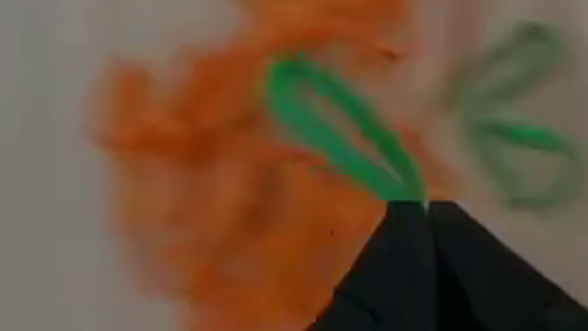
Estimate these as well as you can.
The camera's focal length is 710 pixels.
please estimate depth for the point at (218,327)
(in meters)
0.245 m.
Check whether the point at (401,59) lies at a greater depth than the point at (136,216).
No.
What's the straight distance from the point at (423,329) over to the point at (175,131) in meters?
0.209 m.
which one closer to camera, the point at (423,329) or the point at (3,325)?
The point at (423,329).
